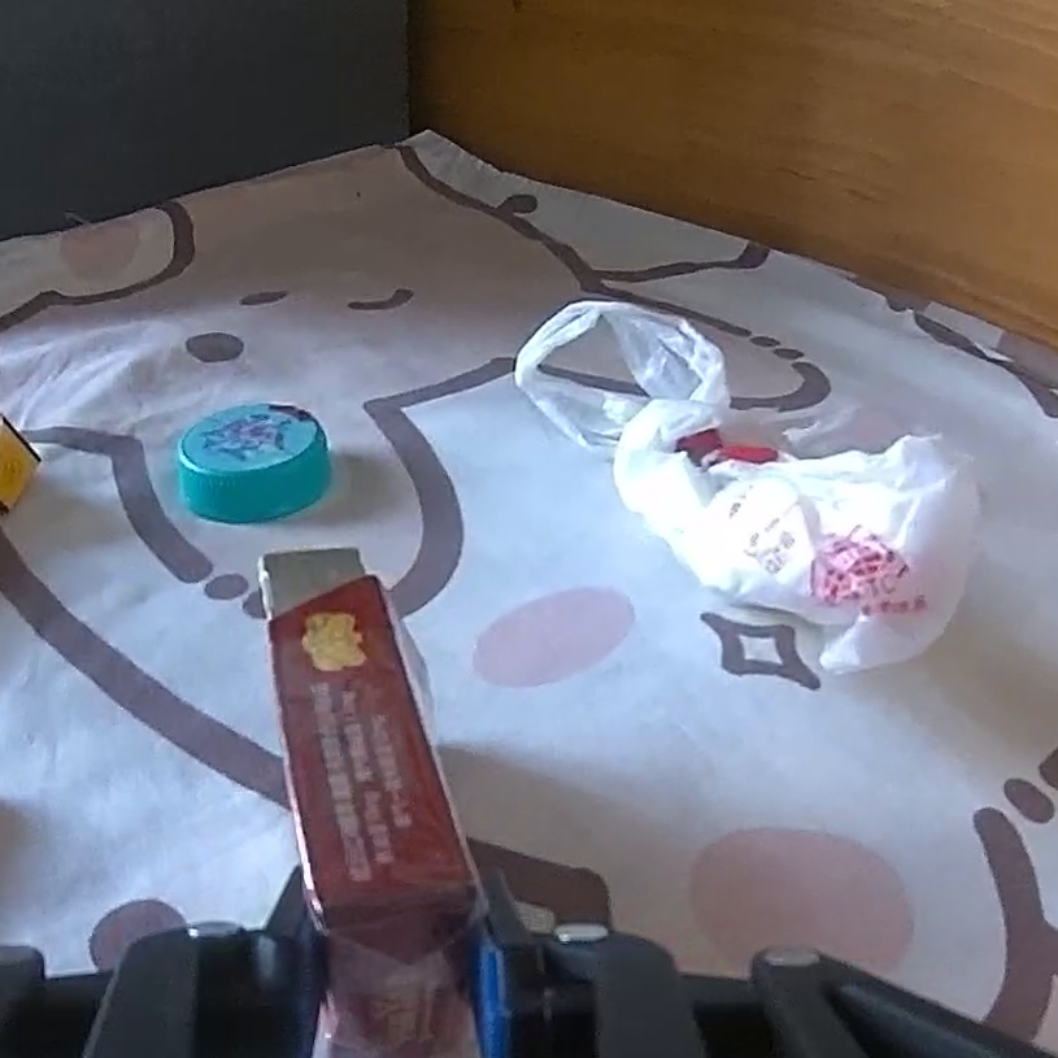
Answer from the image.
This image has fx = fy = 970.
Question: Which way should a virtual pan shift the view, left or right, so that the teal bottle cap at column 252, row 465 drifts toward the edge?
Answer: Right.

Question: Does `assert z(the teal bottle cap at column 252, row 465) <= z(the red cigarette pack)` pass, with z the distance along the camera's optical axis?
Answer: No.

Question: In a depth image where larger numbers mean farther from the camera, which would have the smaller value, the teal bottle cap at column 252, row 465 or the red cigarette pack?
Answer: The red cigarette pack.

